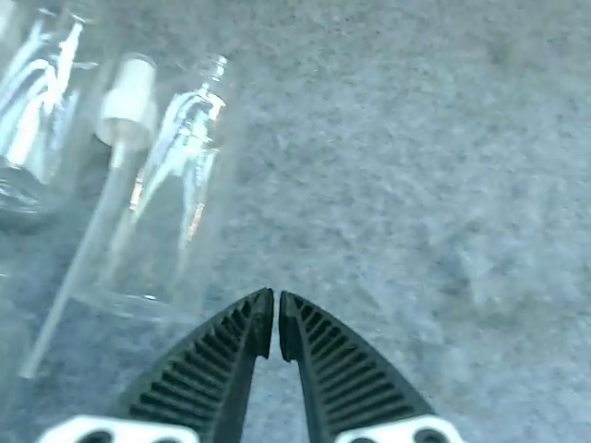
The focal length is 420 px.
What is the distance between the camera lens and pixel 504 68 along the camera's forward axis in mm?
243

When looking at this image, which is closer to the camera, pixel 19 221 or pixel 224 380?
pixel 224 380

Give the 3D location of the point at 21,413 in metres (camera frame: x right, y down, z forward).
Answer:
(-0.096, 0.065, 0.139)

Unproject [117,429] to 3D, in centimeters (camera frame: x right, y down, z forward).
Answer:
(-3.3, 3.6, 7.3)

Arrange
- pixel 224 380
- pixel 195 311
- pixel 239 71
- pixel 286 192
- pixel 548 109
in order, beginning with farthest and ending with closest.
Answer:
1. pixel 548 109
2. pixel 239 71
3. pixel 286 192
4. pixel 195 311
5. pixel 224 380

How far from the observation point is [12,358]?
145 mm

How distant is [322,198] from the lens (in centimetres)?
19.0

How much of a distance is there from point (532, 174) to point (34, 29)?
0.259 m

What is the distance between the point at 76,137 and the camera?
0.183 meters

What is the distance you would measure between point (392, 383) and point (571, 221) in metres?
0.167

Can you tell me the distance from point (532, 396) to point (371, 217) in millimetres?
98

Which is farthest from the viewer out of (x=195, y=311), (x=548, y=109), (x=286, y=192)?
(x=548, y=109)

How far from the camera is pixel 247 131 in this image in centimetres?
19.9

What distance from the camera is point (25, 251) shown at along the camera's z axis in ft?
0.531

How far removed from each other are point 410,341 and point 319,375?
0.089 m

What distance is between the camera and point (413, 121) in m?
0.217

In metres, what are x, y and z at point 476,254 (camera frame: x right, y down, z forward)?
(0.078, 0.015, 0.190)

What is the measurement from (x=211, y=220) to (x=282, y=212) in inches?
1.20

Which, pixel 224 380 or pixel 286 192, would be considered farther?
pixel 286 192

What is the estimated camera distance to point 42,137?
180 mm

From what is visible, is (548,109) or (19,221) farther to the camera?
(548,109)

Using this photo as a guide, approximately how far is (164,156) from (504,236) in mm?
161

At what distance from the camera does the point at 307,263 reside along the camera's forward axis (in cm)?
17.6
